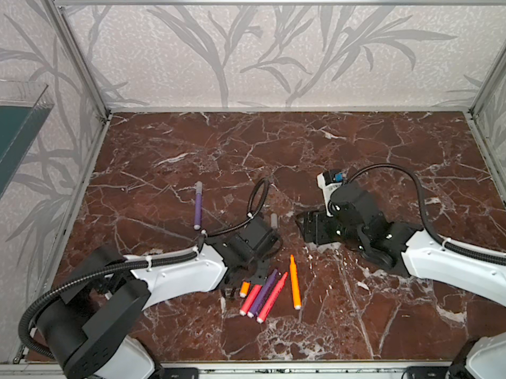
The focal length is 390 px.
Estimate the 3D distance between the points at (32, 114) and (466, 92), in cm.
118.2
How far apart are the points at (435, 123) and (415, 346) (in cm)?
66.2
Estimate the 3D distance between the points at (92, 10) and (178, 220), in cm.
58.6
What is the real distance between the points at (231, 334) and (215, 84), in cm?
71.2
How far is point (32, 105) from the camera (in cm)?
73.5
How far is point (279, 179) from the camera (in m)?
1.082
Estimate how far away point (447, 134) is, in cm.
118.7
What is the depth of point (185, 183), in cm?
106.7
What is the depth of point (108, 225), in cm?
98.8
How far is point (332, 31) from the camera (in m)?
1.075
